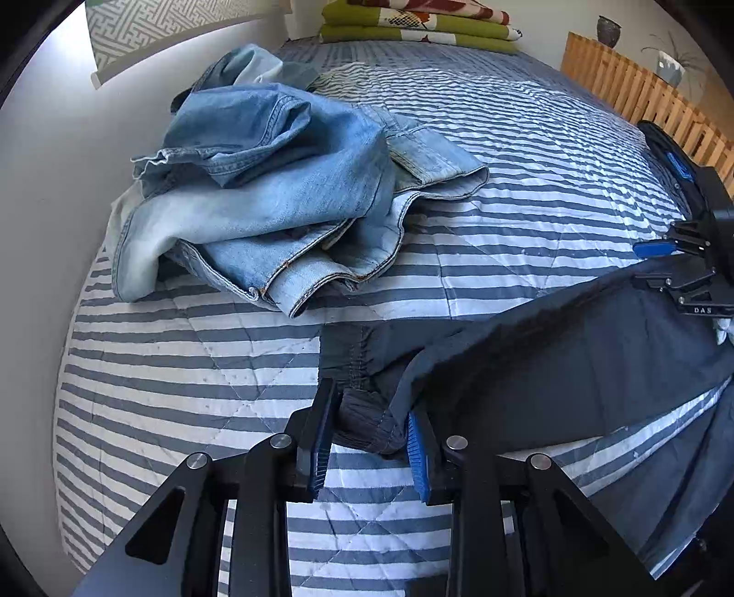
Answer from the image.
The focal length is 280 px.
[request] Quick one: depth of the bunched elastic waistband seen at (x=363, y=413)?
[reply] Around 13.3 cm
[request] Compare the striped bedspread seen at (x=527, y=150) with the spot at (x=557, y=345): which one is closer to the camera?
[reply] The spot at (x=557, y=345)
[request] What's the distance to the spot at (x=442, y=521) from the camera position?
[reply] Around 13.2 cm
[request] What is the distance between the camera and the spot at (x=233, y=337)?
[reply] Around 19.5 cm
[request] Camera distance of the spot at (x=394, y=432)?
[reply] Around 13.6 cm
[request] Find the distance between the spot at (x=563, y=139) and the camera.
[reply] Around 32.4 cm
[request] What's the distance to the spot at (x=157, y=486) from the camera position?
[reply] Around 13.8 cm
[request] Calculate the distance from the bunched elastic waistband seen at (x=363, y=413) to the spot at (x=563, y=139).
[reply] Around 51.3 cm
